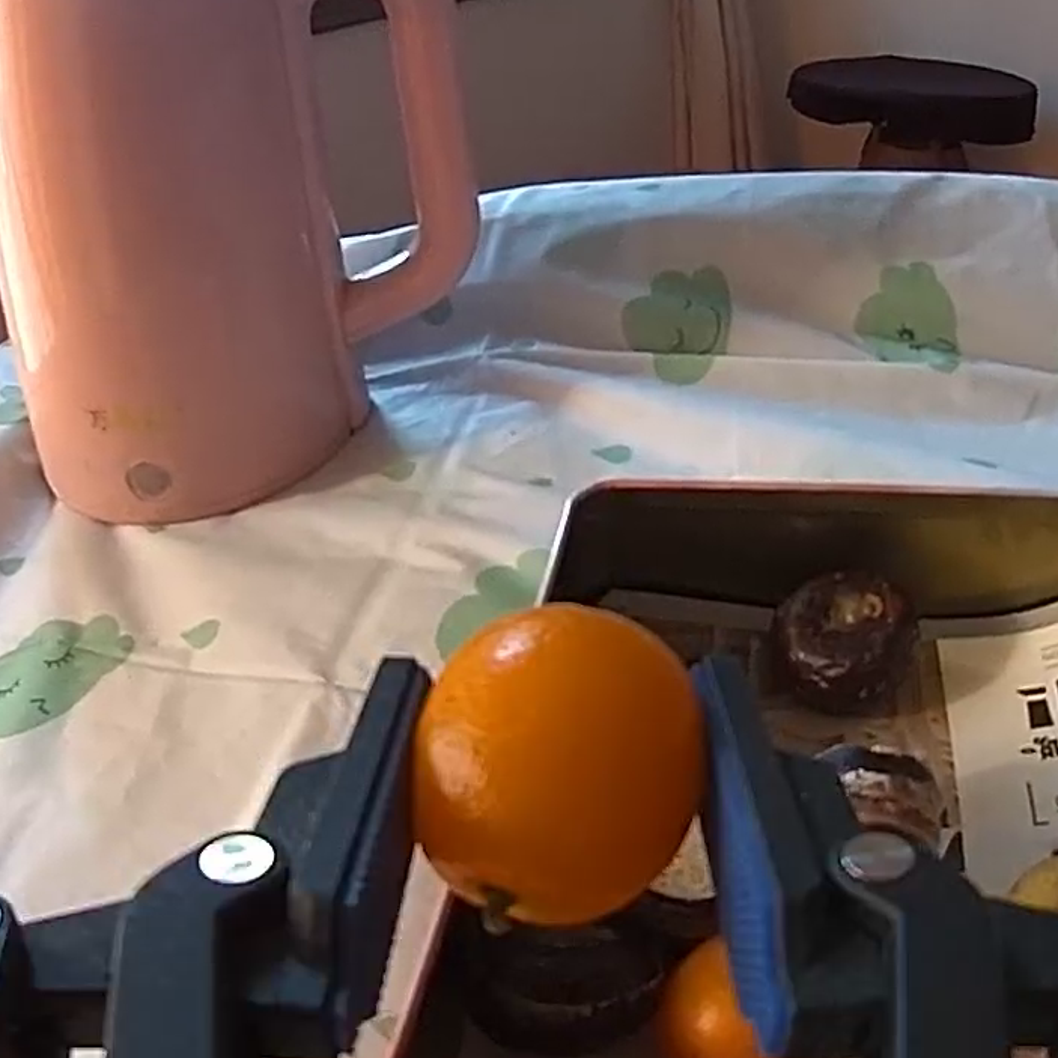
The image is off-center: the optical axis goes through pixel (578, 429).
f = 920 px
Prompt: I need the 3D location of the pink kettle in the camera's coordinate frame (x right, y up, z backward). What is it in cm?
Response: (-12.5, 4.6, -29.1)

